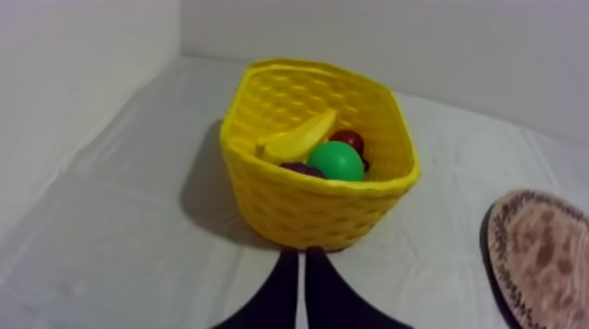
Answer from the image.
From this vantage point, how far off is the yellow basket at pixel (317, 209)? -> 28.2 cm
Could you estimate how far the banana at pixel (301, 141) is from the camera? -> 41.1 cm
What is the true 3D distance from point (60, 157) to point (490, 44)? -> 74.7 cm
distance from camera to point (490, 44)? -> 53.3 cm
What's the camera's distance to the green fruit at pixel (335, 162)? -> 35.8 cm
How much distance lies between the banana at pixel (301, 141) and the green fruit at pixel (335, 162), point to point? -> 6.8 cm
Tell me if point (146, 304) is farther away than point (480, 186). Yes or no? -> No
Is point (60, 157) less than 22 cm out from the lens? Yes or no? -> No
